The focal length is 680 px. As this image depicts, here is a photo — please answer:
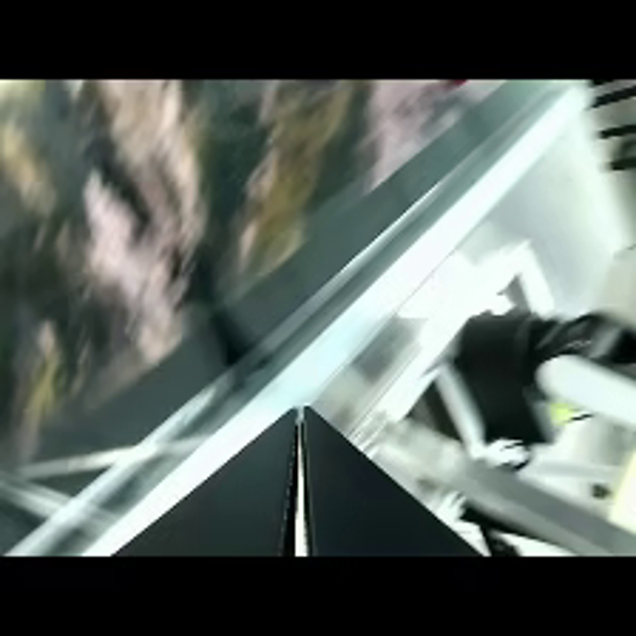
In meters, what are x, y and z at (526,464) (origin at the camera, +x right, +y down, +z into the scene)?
(0.260, 0.153, 0.770)

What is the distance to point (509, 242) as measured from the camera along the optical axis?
829 mm

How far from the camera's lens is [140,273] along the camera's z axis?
47.9 centimetres

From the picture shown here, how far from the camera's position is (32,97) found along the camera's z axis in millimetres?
416

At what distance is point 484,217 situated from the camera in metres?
0.788

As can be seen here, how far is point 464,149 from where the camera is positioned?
79.3 cm

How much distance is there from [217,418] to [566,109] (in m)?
0.734

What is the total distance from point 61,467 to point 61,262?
130mm

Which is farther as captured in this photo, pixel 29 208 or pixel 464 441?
pixel 464 441

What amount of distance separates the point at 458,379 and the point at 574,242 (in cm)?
38.7

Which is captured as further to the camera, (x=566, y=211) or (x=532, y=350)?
(x=566, y=211)

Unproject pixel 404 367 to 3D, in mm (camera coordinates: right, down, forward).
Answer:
(103, 37, 652)

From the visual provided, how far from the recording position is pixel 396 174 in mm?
703

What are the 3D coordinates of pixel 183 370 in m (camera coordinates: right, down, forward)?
(-0.084, 0.031, 0.503)

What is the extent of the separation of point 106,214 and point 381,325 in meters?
0.288

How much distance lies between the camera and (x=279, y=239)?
0.584 metres

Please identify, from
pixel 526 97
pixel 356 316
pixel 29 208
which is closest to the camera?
pixel 29 208

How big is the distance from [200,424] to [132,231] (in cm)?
14.8

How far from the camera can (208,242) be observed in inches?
20.74

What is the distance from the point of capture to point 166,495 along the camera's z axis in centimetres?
46.7

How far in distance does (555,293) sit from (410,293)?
0.321 meters

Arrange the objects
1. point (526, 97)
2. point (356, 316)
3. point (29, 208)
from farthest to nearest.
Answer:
point (526, 97), point (356, 316), point (29, 208)

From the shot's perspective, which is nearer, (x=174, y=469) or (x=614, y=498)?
(x=174, y=469)
